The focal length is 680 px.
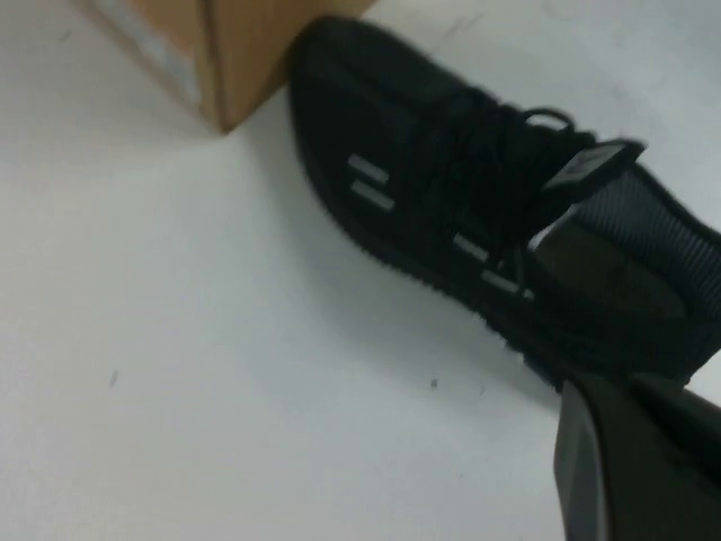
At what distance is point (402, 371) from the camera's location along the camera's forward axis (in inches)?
13.96

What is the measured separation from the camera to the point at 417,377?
0.355 metres

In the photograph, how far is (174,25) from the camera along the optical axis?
12.41 inches

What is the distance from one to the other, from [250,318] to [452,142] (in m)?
0.136

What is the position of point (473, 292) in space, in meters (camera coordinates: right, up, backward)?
(0.057, -0.006, -0.326)

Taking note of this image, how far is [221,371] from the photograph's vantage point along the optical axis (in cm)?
34.8

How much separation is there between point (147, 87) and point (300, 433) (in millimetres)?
208

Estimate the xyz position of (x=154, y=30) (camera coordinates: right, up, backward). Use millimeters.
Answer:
(-98, 122, -336)

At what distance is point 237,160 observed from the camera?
37.5 cm

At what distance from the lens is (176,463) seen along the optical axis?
0.337m

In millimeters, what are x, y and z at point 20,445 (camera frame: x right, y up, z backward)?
(-162, -81, -333)

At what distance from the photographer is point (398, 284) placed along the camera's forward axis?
36.5cm

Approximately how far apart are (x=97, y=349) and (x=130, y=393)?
2.8 centimetres

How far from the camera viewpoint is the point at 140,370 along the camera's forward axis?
0.345 m

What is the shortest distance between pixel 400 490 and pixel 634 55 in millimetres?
288

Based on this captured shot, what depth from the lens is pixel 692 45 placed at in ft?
1.361

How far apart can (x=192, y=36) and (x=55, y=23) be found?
0.414ft

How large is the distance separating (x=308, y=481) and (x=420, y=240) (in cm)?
13.2
